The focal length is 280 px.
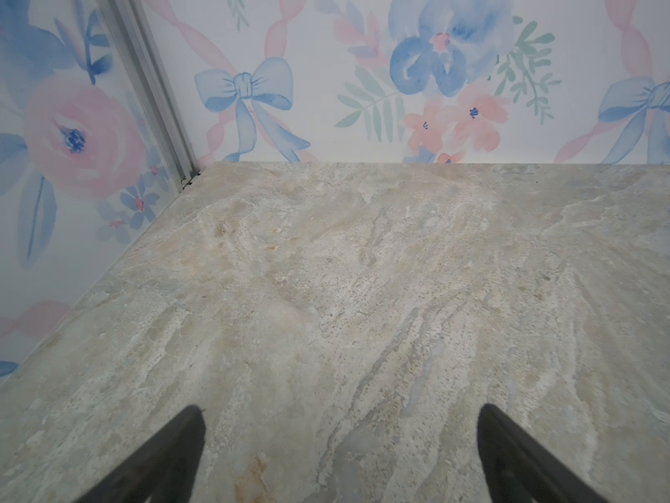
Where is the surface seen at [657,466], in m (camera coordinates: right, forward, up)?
(0.174, 0.146, -0.108)

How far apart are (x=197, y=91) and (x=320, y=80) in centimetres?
18.4

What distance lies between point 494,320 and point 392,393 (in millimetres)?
100

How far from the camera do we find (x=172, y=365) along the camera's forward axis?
0.209 meters

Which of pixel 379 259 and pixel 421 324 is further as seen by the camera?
pixel 379 259

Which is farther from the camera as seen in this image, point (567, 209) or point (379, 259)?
point (567, 209)

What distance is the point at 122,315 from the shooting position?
0.807 feet

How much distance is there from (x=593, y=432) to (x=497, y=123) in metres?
0.380

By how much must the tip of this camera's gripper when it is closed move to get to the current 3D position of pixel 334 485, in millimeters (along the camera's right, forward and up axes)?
(-2, 57, -66)

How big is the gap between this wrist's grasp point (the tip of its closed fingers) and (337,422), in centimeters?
9.2

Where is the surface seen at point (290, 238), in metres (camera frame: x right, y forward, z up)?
(-0.048, 0.309, 0.013)

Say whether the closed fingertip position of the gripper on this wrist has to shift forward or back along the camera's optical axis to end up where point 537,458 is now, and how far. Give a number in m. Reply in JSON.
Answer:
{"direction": "back", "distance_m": 0.026}

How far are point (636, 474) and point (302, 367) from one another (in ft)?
0.640

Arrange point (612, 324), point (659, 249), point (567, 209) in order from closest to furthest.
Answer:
point (612, 324) < point (659, 249) < point (567, 209)

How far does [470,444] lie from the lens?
6.26 inches

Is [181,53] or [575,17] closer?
[575,17]

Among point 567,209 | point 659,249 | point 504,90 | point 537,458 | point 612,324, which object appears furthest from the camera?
point 504,90

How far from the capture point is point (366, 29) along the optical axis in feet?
1.190

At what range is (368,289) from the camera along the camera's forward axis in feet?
0.816

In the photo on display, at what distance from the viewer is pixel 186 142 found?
1.519 ft

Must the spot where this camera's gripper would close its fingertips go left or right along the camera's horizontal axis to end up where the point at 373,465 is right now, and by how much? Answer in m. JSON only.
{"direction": "right", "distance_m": 0.020}

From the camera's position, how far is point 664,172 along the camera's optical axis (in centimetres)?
36.7

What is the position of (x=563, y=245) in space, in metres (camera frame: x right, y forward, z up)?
(0.227, 0.274, 0.006)

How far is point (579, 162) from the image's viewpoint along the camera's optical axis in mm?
425

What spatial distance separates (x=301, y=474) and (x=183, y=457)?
3.90 inches

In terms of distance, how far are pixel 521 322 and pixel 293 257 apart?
0.206 meters

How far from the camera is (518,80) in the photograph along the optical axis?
14.82 inches
